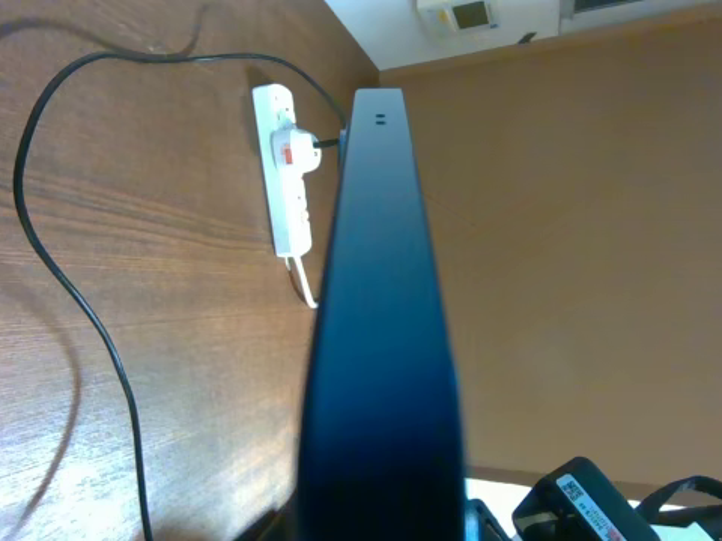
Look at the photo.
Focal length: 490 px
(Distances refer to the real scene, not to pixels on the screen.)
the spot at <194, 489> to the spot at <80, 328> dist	0.20 meters
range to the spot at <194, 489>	0.46 meters
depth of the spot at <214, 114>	0.51 meters
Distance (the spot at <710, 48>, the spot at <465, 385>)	0.72 meters
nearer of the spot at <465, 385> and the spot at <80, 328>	the spot at <80, 328>
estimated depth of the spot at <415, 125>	1.00 meters
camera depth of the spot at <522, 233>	0.90 meters
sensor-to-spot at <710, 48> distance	0.78 meters
